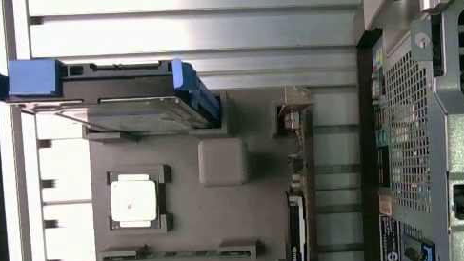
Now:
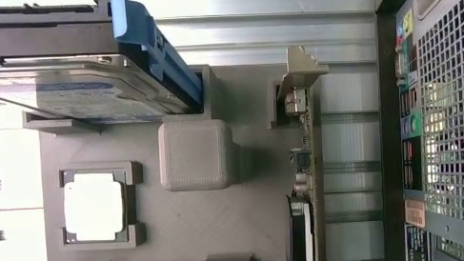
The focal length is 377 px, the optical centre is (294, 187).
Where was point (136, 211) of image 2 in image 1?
[166, 204]
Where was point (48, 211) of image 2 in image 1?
[96, 204]
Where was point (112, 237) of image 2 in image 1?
[148, 224]
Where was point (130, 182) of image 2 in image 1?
[162, 181]
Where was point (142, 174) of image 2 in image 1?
[170, 175]
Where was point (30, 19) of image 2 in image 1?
[117, 74]
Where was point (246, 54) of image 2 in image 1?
[254, 79]
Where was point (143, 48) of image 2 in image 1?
[189, 91]
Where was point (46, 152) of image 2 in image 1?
[94, 157]
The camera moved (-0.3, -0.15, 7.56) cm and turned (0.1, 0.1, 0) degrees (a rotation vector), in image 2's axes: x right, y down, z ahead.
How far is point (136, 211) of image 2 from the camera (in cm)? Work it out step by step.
In image 1: (166, 204)
Lens distortion: small
With the camera's turn undone = (166, 204) rotated by (-0.1, -0.1, 0) degrees = (165, 205)
Disparity in x = 165 - 136 = 29 px
Pixels from centre = 165 - 294 = -129 px
Depth = (focal length · move right - pixels from centre · move ahead) / disparity = (377 · (-0.3) - (-129) · 7.56) / 29 = (-113.1 - (-975.24)) / 29 = 862.14 / 29 = 29.7 cm
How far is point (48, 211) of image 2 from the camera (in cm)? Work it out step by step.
In image 1: (96, 204)
Lens distortion: small
With the camera's turn undone = (96, 204) rotated by (-0.1, -0.1, 0) degrees = (95, 205)
Disparity in x = 95 - 48 = 47 px
Pixels from centre = 95 - 294 = -199 px
Depth = (focal length · move right - pixels from centre · move ahead) / disparity = (377 · (-0.3) - (-199) · 7.56) / 47 = (-113.1 - (-1504.44)) / 47 = 1391.34 / 47 = 29.6 cm
